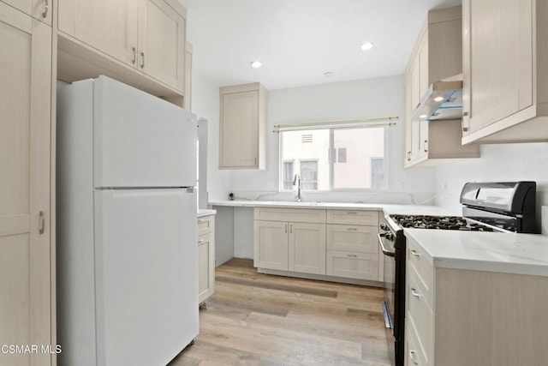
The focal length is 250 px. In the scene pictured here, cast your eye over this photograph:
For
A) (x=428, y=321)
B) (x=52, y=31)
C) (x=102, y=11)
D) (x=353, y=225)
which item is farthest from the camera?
(x=353, y=225)

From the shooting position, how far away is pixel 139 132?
1.35m

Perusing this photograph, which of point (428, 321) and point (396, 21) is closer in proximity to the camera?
point (428, 321)

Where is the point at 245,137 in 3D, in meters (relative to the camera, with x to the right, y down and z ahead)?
(-0.41, -0.64, 3.59)

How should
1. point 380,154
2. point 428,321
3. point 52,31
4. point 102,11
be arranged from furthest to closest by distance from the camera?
point 380,154 > point 102,11 > point 52,31 > point 428,321

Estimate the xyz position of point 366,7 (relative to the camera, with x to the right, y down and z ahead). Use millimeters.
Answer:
(729, -1390, 2014)

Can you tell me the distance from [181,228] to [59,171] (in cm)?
71

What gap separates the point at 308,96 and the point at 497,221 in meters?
2.76

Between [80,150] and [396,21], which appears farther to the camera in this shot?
[396,21]

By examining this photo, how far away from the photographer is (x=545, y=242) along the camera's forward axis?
112cm

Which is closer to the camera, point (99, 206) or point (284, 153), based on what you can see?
point (99, 206)

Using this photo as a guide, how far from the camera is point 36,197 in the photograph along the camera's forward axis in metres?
1.11

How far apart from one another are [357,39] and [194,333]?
2869 millimetres

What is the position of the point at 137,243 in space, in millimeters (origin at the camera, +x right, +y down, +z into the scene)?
(-720, 320, 1340)

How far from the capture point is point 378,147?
3436 mm

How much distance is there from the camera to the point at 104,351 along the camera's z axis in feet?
3.87

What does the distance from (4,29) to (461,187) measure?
3116 millimetres

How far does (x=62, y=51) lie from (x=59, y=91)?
27cm

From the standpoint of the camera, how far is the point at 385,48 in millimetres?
2619

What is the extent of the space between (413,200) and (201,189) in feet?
8.96

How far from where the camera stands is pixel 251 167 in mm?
3576

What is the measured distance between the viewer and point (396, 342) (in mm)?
1540

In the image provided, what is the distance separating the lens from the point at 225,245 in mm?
3764
